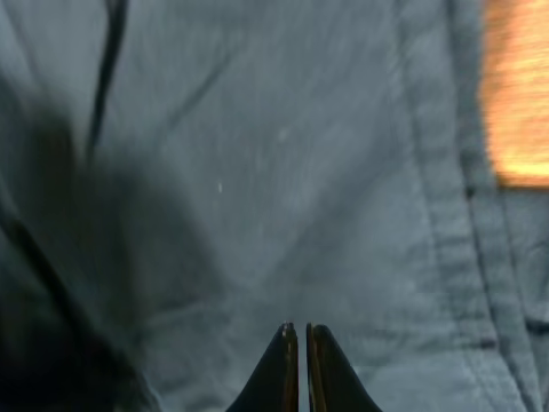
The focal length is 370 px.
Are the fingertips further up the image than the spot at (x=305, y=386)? yes
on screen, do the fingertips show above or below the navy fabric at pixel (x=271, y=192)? below
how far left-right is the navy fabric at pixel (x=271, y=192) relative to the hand 0.015 m to the left
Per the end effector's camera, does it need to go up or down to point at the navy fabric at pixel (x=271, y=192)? up
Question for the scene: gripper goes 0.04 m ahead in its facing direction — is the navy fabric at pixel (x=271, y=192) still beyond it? yes
